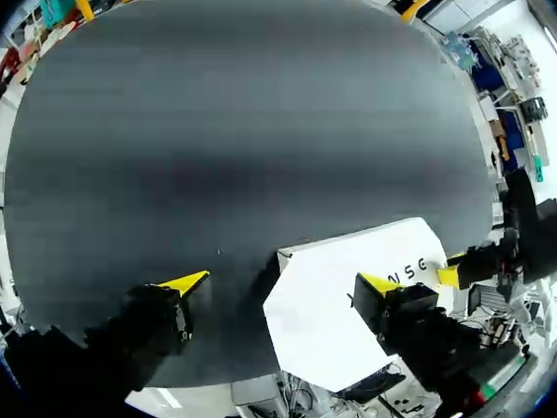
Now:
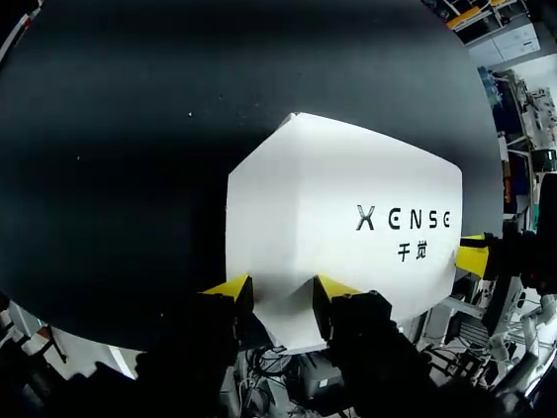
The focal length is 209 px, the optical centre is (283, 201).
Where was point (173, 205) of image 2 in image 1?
[229, 307]
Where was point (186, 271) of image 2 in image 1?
[246, 337]
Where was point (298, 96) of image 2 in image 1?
[288, 215]
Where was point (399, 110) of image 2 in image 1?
[369, 183]
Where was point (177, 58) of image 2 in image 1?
[191, 206]
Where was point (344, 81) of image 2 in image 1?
[320, 182]
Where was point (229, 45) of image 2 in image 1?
[225, 183]
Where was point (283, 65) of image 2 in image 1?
[271, 190]
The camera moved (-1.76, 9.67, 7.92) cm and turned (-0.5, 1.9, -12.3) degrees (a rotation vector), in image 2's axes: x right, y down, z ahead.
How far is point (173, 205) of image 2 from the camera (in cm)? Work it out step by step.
In image 1: (229, 307)
Lens distortion: too large to triangulate
Depth by eye ≈ 12.5 cm
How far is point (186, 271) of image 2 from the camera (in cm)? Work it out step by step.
In image 1: (246, 337)
Lens distortion: too large to triangulate
Depth by eye ≈ 12.6 cm
